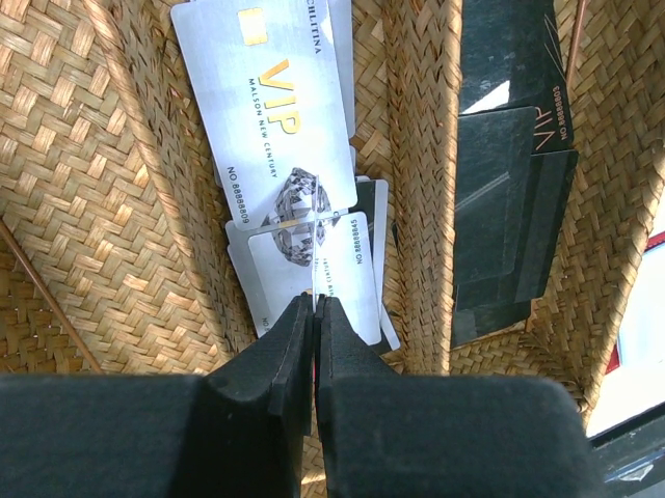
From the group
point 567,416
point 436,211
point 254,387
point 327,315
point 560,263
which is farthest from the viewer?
point 560,263

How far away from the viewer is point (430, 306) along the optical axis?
17.7 cm

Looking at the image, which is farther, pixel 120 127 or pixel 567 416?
pixel 120 127

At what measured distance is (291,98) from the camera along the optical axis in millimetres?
156

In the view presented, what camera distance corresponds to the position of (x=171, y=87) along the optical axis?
14.7 centimetres

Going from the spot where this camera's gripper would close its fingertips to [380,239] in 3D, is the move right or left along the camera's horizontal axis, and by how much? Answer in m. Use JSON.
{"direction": "right", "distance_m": 0.028}

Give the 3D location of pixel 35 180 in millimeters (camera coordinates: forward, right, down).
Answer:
(162, -121, -30)

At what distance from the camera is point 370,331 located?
0.224m

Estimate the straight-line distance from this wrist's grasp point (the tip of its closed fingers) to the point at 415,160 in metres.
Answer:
0.067

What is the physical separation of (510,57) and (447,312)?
0.105 m

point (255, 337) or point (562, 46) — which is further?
point (255, 337)

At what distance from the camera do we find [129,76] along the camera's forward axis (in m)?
0.098

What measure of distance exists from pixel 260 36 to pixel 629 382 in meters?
0.368

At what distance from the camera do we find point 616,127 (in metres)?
0.162

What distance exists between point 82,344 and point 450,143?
196 millimetres

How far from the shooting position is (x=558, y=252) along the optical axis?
219 mm

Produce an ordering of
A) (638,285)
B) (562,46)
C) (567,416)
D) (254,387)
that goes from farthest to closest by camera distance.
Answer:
1. (638,285)
2. (562,46)
3. (254,387)
4. (567,416)

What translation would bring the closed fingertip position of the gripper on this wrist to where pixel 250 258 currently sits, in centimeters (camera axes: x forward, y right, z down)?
(3.6, -3.2, -1.7)

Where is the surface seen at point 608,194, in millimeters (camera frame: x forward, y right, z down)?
(174, 118, -26)

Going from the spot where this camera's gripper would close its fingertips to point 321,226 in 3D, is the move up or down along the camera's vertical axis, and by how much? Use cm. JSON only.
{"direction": "up", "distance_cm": 3.1}

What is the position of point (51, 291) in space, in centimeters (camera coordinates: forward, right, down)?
(18.7, -13.2, 1.7)

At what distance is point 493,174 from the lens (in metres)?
0.184

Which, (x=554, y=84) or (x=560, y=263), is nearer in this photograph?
(x=554, y=84)

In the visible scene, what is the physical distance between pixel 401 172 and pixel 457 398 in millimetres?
153

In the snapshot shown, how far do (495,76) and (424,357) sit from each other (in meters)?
0.132

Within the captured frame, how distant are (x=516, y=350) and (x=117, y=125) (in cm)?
24.2

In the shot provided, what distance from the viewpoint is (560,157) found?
0.613 ft
